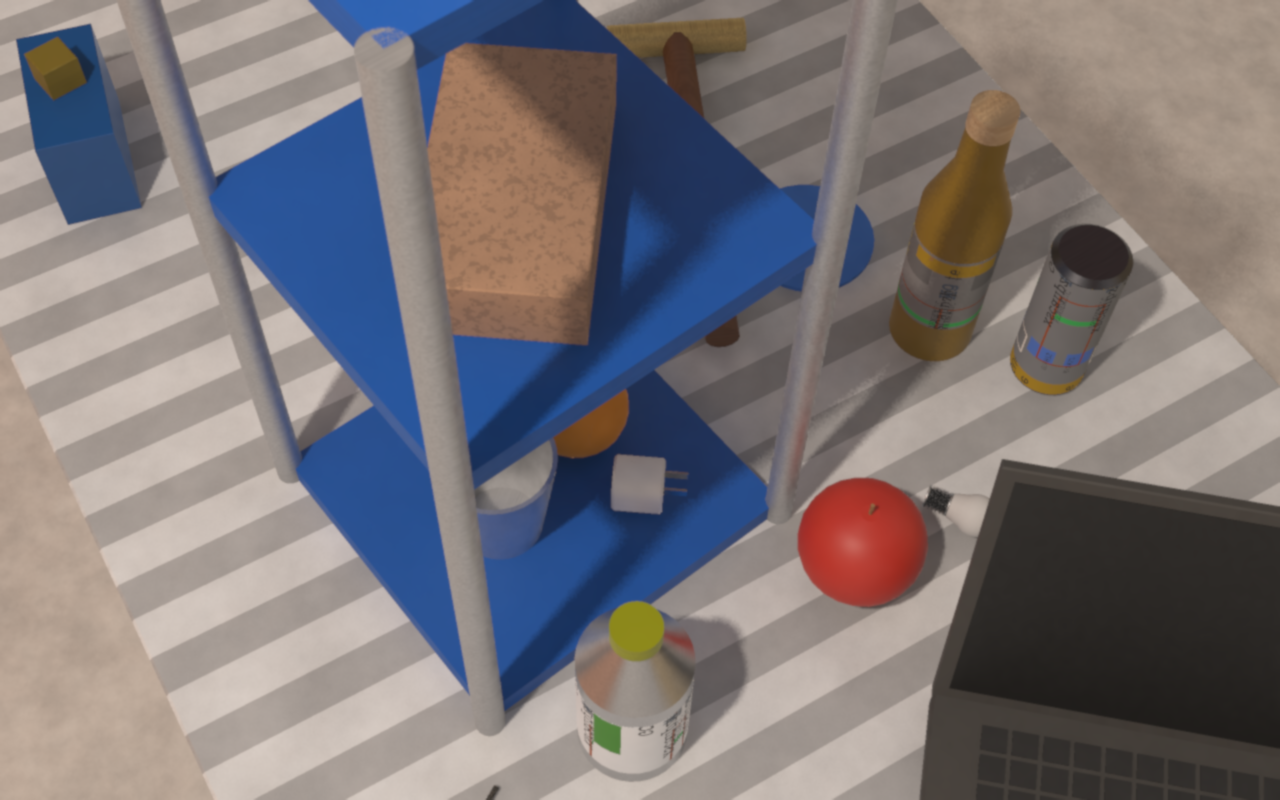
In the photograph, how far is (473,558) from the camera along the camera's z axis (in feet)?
2.649

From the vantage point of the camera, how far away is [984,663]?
0.988 metres

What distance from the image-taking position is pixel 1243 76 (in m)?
2.585

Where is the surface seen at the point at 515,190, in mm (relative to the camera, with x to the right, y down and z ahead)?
(-61, -103, 803)

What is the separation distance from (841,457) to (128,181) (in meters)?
0.555

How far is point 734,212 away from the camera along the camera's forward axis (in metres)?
0.849

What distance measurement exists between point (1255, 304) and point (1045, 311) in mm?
1410

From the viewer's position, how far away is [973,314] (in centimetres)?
112.7

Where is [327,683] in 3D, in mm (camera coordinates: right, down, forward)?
(-196, 178, 1025)

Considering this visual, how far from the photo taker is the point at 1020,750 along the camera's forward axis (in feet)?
3.271

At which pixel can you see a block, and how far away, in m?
[55,68], 1.149 m

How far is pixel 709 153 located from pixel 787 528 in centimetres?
31.5

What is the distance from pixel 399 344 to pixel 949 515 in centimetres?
43.8

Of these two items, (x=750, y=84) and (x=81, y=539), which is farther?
(x=81, y=539)

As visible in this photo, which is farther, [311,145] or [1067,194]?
[1067,194]

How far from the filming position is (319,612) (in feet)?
3.448

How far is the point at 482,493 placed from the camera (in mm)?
1076

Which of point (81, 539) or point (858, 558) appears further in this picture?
point (81, 539)
